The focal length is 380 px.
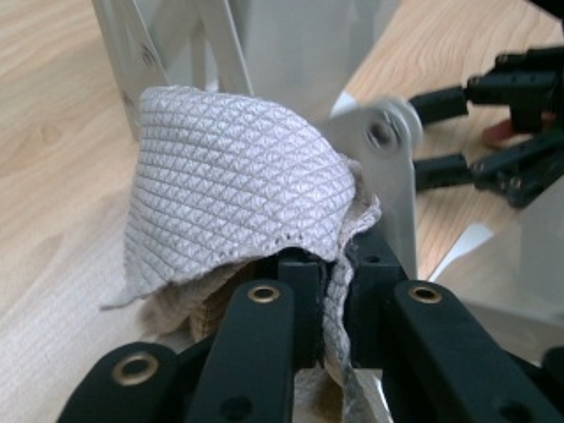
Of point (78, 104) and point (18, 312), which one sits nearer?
point (18, 312)

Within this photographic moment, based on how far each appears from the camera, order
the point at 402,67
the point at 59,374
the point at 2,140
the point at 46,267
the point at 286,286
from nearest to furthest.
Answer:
the point at 286,286, the point at 59,374, the point at 46,267, the point at 2,140, the point at 402,67

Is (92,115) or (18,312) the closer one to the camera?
(18,312)

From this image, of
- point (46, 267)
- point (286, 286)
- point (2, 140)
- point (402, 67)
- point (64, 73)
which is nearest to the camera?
point (286, 286)

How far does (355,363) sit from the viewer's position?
8.2 centimetres

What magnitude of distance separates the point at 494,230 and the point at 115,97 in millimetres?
265

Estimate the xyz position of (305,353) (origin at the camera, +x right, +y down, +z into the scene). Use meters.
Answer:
(0.005, 0.030, 0.080)

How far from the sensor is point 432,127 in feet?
0.93

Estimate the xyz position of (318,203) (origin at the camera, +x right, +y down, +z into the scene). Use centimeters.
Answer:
(0.8, -0.2, 8.5)

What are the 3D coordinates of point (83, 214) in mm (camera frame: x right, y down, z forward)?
(-110, 1, 213)

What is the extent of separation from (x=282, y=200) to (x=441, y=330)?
40 millimetres

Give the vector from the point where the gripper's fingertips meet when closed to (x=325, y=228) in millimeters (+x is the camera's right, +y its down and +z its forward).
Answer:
(-1, -4, -28)

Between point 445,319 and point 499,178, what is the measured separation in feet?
0.59

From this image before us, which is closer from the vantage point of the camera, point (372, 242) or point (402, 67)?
point (372, 242)

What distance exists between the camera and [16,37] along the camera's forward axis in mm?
260

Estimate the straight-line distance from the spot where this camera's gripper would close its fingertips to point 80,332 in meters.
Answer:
0.14

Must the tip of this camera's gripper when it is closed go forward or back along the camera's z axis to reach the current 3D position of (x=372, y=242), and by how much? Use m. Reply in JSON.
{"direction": "back", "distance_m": 0.023}

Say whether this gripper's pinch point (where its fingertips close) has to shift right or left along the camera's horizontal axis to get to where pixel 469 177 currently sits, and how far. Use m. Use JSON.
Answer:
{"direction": "right", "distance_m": 0.102}

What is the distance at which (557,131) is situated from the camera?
0.20 meters

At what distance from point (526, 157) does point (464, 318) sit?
0.593ft

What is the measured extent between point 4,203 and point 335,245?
20.4 cm

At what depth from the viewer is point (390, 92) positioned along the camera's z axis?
29.5 centimetres

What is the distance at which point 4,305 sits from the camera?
186 mm

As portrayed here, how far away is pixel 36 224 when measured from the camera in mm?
206

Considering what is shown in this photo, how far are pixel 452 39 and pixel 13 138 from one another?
0.35m

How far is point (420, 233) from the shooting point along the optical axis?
242 millimetres

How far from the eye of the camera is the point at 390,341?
75 millimetres
